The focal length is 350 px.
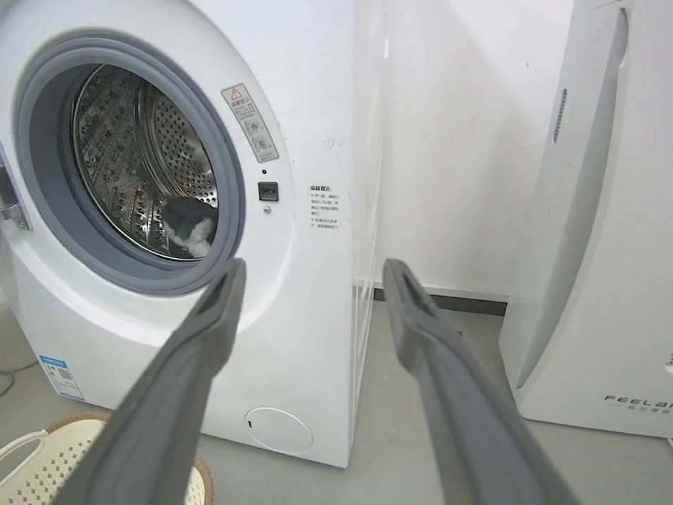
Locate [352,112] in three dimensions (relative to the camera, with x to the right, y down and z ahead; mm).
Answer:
(14, -127, 315)

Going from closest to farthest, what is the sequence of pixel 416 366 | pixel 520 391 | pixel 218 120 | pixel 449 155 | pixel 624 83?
1. pixel 416 366
2. pixel 218 120
3. pixel 624 83
4. pixel 520 391
5. pixel 449 155

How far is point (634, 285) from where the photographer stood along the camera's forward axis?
49.5cm

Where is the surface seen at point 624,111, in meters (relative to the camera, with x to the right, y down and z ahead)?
(0.330, -0.163, 0.409)

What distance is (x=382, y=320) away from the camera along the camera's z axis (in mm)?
966

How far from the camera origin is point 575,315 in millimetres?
538

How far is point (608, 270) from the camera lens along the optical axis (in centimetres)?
49.4

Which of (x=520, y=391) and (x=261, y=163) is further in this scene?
(x=520, y=391)

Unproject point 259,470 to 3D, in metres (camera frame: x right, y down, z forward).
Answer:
(-0.133, 0.375, 0.582)

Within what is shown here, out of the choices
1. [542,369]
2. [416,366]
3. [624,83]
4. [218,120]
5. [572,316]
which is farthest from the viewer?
[542,369]

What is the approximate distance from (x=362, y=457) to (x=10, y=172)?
720mm

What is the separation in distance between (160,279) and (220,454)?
13.70 inches

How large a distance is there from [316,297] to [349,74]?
24.0 centimetres

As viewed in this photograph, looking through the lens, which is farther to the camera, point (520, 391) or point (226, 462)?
point (520, 391)

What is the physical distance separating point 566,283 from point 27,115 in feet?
2.62

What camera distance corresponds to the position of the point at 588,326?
54.3cm

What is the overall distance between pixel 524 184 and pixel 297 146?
2.161ft

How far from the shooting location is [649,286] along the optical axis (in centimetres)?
49.2

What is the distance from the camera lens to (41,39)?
353mm

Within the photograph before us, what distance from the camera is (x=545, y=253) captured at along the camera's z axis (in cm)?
59.3

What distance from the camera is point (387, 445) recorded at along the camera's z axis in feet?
2.08

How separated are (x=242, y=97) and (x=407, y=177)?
1.887 feet

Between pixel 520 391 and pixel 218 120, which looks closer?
pixel 218 120
